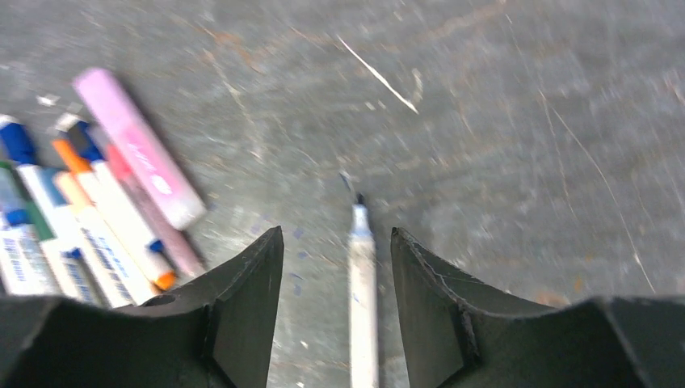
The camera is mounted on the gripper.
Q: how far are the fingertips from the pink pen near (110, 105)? 17.6cm.
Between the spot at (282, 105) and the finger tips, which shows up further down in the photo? The finger tips.
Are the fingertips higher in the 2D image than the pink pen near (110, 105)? No.
